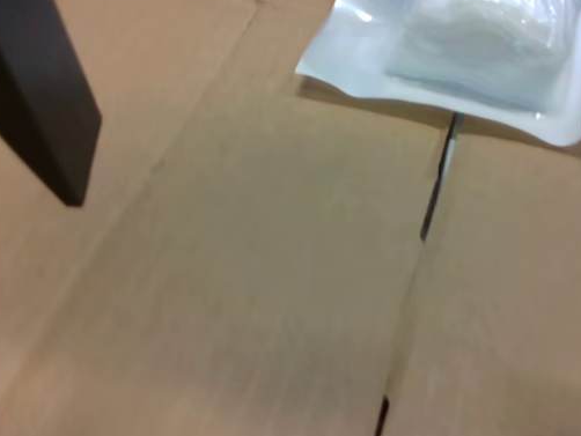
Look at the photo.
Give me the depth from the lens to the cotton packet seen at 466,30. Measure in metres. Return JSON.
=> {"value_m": 0.196}
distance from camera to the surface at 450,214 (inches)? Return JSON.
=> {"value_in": 7.3}
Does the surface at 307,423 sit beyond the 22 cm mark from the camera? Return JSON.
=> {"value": false}
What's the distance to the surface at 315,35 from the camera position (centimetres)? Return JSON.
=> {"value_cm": 23.0}
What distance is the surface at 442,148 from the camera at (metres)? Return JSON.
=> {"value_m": 0.199}
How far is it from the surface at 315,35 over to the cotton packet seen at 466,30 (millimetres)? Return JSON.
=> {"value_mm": 54}
